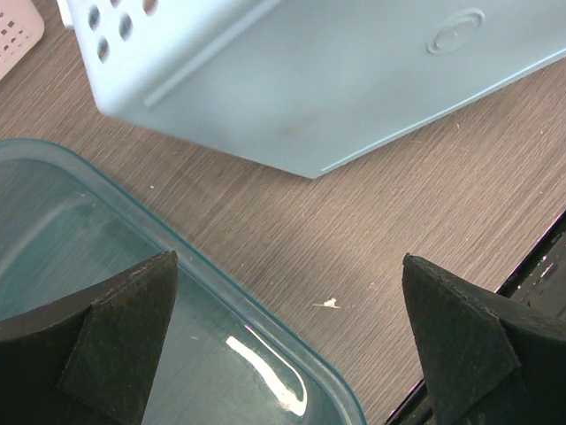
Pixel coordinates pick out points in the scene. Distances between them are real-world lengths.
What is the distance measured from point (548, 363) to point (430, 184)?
0.928ft

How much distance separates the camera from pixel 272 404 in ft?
1.058

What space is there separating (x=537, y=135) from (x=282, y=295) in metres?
0.262

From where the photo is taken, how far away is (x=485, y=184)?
0.324m

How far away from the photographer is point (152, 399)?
0.330m

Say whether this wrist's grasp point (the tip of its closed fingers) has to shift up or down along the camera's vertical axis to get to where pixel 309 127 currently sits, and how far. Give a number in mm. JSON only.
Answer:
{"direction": "up", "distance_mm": 66}

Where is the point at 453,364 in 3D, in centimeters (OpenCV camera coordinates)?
(4.6, 4.1, 10.0)

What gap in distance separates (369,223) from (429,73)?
15.7 cm

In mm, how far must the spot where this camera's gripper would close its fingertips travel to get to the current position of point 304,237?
183

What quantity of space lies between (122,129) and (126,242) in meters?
0.103

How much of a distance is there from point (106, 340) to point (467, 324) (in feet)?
0.292

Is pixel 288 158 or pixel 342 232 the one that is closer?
pixel 288 158

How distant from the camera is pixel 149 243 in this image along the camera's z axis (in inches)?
13.44

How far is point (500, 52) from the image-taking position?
0.642 feet

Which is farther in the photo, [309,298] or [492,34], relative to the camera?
[309,298]

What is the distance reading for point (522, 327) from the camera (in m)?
0.074

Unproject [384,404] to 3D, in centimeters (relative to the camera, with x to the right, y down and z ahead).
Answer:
(8.5, 16.1, 31.6)

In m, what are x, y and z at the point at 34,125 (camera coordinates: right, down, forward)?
(-0.230, -0.081, 0.359)

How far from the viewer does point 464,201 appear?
324 millimetres

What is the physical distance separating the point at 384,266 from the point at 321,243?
0.057 meters

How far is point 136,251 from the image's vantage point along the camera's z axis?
34.2cm

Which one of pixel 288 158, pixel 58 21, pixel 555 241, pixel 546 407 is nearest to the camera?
pixel 546 407

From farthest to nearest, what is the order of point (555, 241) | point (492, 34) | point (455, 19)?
point (555, 241)
point (492, 34)
point (455, 19)

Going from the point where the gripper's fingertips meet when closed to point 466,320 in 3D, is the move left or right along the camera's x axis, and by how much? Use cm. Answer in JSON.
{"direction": "right", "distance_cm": 4.3}

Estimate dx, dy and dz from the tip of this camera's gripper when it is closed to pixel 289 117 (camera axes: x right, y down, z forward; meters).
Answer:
(0.001, -0.067, 0.044)

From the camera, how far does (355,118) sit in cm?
22.4

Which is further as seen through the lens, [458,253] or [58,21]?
[58,21]
